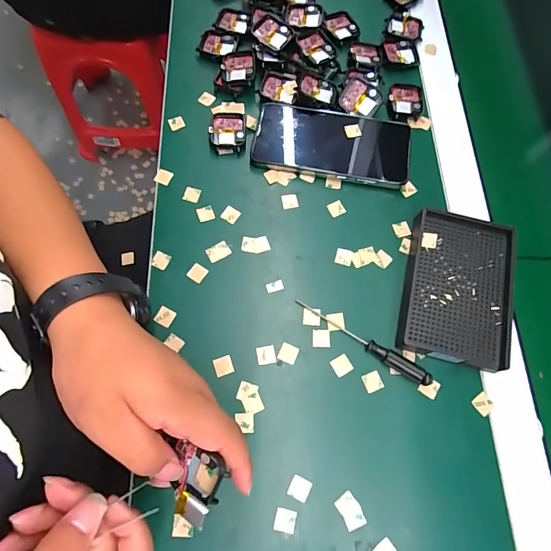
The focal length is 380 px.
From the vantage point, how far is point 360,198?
396 mm

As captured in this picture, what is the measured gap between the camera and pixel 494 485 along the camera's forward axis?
311 millimetres

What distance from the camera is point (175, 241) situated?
1.211 ft

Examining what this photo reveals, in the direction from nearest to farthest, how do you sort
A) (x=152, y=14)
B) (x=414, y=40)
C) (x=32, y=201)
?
(x=32, y=201) < (x=414, y=40) < (x=152, y=14)

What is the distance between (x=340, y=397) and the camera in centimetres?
32.9

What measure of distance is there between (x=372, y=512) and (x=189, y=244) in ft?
0.911

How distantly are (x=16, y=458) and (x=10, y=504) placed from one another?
2.7 cm

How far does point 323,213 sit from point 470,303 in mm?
161

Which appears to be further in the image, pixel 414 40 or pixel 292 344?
pixel 414 40

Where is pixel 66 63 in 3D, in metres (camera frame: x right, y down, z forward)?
(-0.498, -0.505, 0.909)

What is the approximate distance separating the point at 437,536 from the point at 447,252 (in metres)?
0.236

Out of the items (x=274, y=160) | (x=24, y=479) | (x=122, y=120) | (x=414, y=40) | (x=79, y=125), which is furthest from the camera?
(x=122, y=120)

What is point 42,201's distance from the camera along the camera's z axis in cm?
31.1

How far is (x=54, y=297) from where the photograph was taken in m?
0.249

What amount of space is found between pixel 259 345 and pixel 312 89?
28.2cm

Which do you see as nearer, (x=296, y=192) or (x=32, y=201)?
(x=32, y=201)

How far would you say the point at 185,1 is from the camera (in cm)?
46.3

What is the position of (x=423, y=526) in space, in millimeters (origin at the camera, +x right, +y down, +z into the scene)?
(116, 196, 298)

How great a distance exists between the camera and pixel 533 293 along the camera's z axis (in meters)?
0.363

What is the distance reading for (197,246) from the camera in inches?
14.49

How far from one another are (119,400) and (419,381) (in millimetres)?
237

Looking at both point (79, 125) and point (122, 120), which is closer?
point (79, 125)

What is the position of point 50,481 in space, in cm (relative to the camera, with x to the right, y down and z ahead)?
(-13.7, 12.5, 23.2)
